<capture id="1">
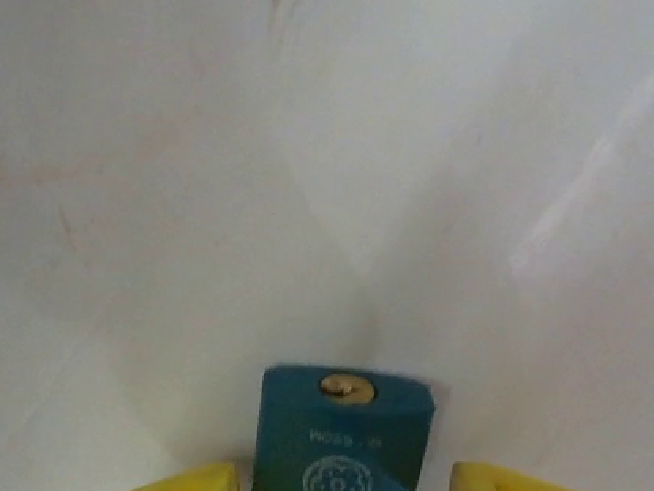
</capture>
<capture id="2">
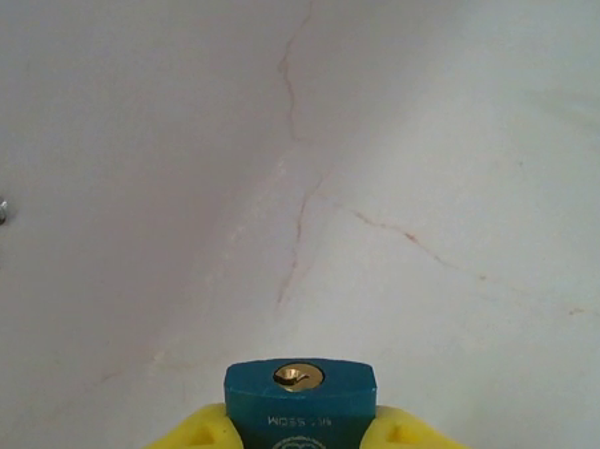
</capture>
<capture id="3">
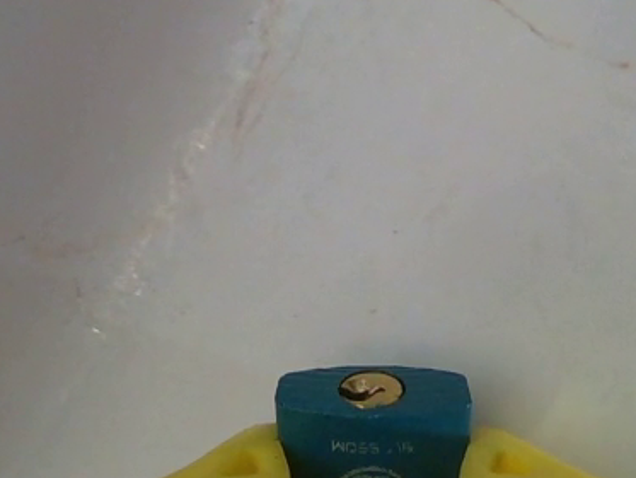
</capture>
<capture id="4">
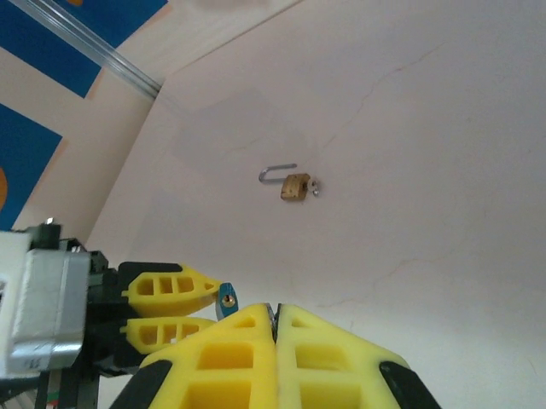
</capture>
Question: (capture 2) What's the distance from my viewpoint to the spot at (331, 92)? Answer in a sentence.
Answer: That's 17.7 centimeters.

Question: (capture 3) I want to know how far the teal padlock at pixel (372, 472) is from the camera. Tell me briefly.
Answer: 8.4 centimeters, roughly.

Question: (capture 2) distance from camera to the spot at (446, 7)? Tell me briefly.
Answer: Around 17.5 centimeters.

